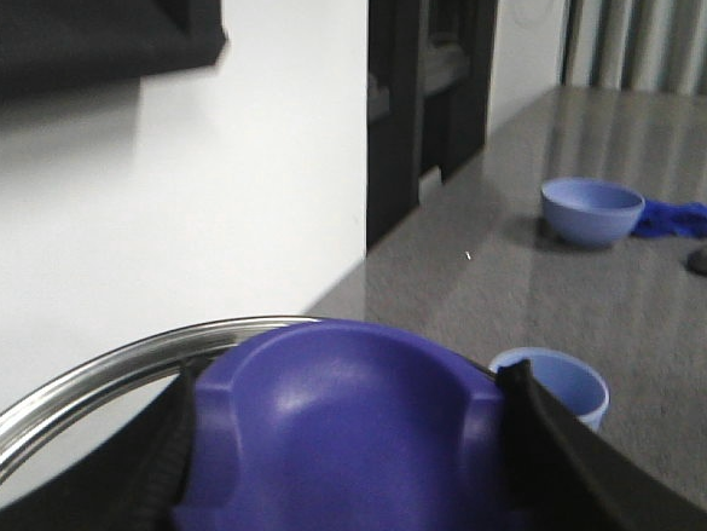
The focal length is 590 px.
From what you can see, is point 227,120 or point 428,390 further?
point 227,120

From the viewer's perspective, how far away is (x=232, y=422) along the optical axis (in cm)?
9.8

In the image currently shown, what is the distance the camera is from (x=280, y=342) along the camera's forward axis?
0.368 ft

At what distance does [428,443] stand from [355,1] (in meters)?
0.672

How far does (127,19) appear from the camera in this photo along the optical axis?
334mm

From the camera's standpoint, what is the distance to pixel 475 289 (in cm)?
78.5

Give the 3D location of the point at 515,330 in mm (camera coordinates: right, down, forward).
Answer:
(189, 76, 697)

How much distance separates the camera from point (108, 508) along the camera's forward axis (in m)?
0.079

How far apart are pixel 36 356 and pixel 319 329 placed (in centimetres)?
33.4

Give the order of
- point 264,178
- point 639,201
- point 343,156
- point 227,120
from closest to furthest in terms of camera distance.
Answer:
point 227,120 → point 264,178 → point 343,156 → point 639,201

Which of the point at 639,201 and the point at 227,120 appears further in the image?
the point at 639,201

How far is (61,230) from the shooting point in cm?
38.2

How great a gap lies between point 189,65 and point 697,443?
524 mm

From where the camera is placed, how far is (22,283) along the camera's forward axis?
0.364 metres

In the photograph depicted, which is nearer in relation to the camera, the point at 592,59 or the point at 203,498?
the point at 203,498

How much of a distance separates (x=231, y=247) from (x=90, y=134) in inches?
7.62

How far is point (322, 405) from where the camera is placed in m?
0.109

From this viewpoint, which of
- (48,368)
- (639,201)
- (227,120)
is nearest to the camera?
(48,368)

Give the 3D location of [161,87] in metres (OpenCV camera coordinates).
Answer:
(-0.141, -0.130, 0.435)

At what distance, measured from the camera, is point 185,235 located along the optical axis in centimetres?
49.5

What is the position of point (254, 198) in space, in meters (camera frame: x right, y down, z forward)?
(-0.097, -0.065, 0.580)

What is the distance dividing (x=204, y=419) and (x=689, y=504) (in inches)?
2.69
